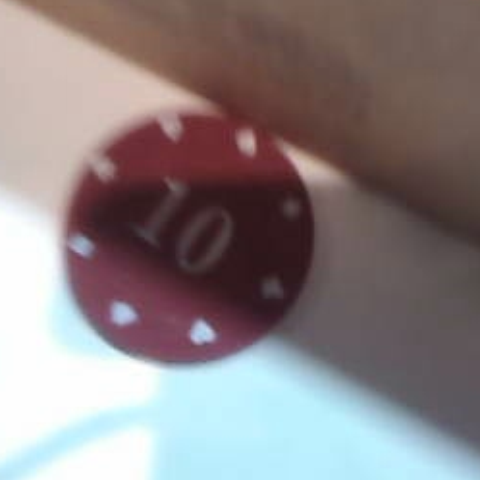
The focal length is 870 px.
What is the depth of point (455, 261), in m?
0.131
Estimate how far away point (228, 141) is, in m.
0.135
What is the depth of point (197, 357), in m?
0.129
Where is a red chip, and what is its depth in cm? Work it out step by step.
Pixel: (189, 234)
Opposite edges: (64, 238), (315, 238)
Size in the image = 315 − 64 = 251 px
True size ≈ 3.8 cm
Distance = focal length × true size ÷ size in the image = 870 × 3.8 ÷ 251 = 13.2 cm
